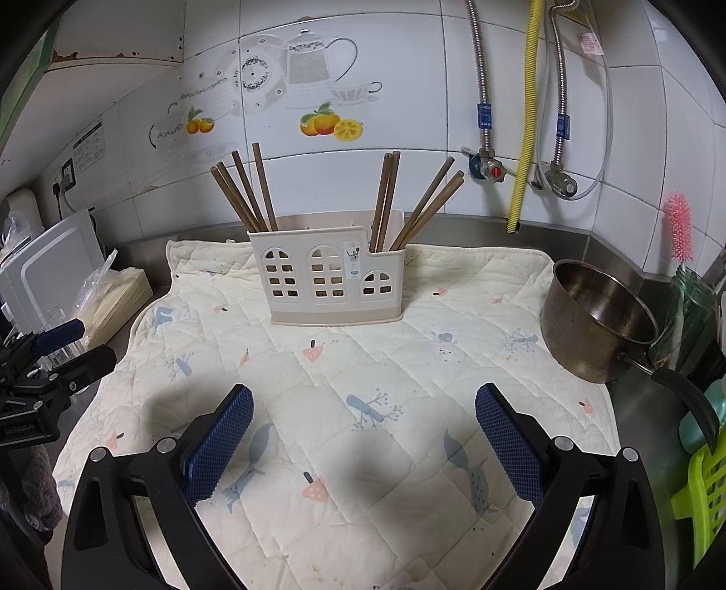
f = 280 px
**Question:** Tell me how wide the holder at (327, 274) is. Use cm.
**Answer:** 18.6

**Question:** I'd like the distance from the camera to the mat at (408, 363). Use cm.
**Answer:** 32.4

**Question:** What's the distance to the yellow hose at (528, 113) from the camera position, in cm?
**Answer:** 28.7

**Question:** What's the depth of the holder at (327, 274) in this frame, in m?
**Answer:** 0.344

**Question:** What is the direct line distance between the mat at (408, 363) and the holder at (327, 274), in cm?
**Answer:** 14.6

